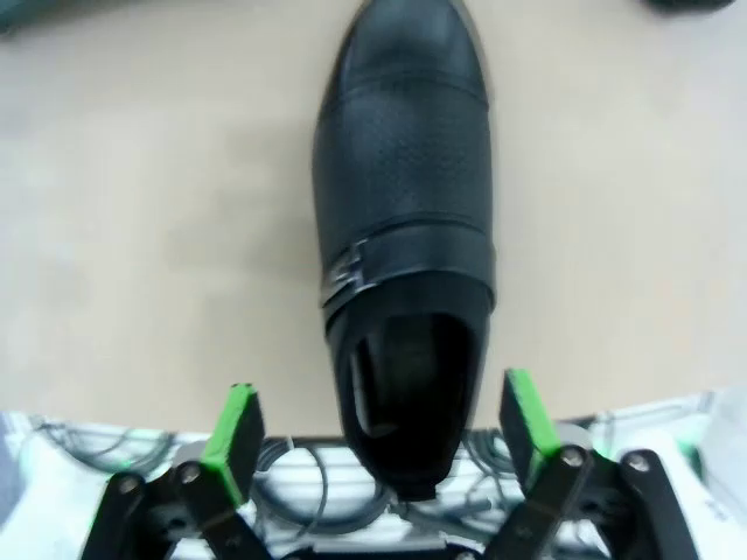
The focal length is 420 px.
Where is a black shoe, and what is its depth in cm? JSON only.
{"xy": [403, 177], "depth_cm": 18.2}
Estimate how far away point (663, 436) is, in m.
0.485
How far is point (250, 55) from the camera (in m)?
0.209
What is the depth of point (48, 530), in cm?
33.3
